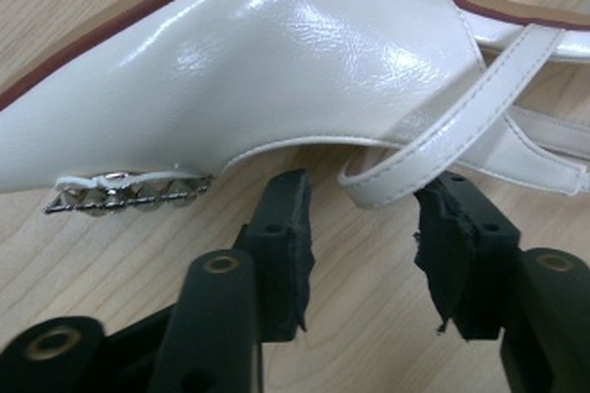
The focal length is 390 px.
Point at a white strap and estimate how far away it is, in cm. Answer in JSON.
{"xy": [461, 112], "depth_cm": 8.5}
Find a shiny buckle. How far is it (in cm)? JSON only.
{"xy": [126, 191], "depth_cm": 9.6}
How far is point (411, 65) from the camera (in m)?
0.09
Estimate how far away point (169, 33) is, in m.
0.08
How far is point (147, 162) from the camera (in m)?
0.10
